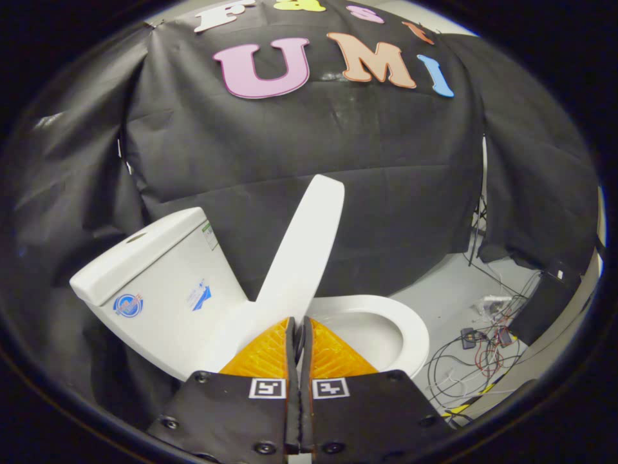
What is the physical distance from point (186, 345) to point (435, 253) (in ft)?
3.408

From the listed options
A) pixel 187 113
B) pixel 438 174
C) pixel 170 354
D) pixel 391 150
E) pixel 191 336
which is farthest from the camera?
pixel 438 174

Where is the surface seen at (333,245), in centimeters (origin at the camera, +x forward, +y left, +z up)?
(73.7, -8.7, -5.3)

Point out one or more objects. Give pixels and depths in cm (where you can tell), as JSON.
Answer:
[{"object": "toilet lid", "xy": [304, 248]}, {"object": "tank", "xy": [159, 283], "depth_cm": 26.9}, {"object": "dark box", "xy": [546, 299]}]

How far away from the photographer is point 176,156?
51.2 cm

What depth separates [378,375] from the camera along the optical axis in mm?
64

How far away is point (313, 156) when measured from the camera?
23.57 inches

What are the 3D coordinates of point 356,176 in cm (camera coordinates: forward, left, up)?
(64.7, -15.5, 20.4)

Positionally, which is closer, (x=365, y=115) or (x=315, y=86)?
(x=315, y=86)

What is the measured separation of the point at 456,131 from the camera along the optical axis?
0.631 metres

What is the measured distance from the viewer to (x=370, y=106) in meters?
0.550

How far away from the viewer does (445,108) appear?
58.0 cm

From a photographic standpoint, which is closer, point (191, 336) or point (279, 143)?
point (191, 336)

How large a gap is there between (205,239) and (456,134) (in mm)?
1020

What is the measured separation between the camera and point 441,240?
858 millimetres

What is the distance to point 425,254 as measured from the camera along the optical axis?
0.864 meters

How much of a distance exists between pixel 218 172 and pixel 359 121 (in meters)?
0.473

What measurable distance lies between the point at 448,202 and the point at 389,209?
32.6 centimetres
